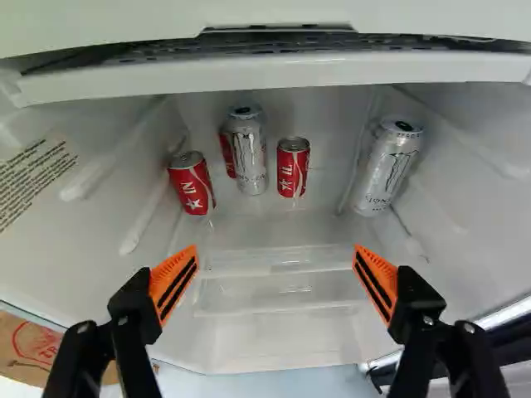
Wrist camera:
Query: Which object is physically larger, the small red can located at (294, 148) or the tall silver can located at (397, 145)?
Result: The tall silver can, I'd say.
Query: need width of the tall silver can located at (397, 145)
Roughly is fine.
Result: Probably around 2 inches.
Query: Between the tall silver can located at (397, 145) and the small red can located at (294, 148), what's closest to the camera?
Result: Closer: the tall silver can
Query: Judging by the image, how wide do you think the small red can located at (294, 148) is? Roughly is fine.
Result: Just about 2 inches.
Query: So how far is the tall silver can located at (397, 145) from the small red can located at (294, 148)? Roughly is fine.
Result: Around 6 inches, point to point.
